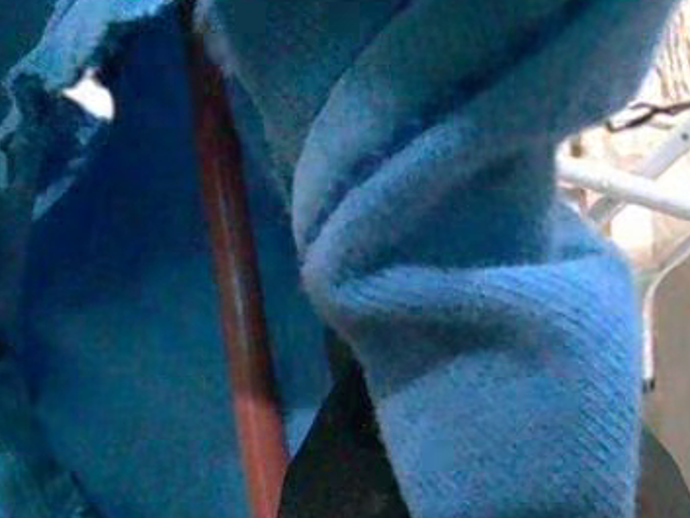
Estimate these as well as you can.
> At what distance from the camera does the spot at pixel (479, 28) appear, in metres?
approx. 0.055 m
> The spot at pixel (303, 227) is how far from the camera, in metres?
approx. 0.063 m
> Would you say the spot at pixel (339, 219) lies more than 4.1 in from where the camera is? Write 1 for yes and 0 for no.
0
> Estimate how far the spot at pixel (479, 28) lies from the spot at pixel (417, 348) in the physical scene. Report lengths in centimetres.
approx. 2.3 cm
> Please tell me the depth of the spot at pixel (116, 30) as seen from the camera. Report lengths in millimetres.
approx. 88 mm
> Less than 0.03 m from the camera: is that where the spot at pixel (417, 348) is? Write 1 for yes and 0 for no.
0
